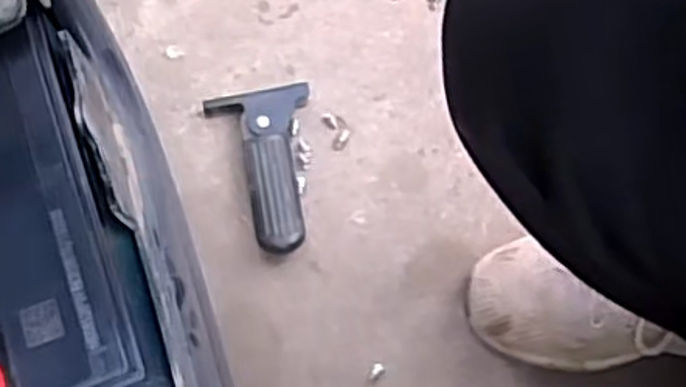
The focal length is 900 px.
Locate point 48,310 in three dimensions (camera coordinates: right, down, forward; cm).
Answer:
(-11.5, 4.5, 34.3)

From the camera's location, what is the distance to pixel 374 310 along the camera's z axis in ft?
2.294

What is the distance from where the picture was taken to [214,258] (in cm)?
69.5

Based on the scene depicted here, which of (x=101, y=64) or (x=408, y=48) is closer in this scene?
(x=101, y=64)

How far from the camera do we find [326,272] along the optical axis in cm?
70.7

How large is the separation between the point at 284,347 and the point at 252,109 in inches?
7.47

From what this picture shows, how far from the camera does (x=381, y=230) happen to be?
0.722 m

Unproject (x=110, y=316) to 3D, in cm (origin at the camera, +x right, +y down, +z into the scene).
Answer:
(-9.2, 4.9, 35.1)

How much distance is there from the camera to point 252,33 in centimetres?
76.7

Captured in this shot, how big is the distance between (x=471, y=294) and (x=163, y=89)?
29.9 cm

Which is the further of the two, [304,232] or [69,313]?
[304,232]

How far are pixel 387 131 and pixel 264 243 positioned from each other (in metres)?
0.145

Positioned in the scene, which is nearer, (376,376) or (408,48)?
(376,376)

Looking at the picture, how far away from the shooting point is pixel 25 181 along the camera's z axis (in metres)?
0.362

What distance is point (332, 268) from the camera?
27.86 inches

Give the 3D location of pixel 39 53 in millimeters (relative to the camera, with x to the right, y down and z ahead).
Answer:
(-131, -60, 375)

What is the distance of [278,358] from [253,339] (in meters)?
0.023

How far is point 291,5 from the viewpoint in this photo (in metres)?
0.774

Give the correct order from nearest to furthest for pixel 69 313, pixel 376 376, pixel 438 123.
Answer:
pixel 69 313 → pixel 376 376 → pixel 438 123

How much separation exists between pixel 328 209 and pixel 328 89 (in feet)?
0.341

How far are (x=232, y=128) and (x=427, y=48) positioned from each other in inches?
7.23

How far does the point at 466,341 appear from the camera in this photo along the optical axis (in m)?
0.693

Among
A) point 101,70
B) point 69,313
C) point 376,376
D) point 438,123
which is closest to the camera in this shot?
point 69,313
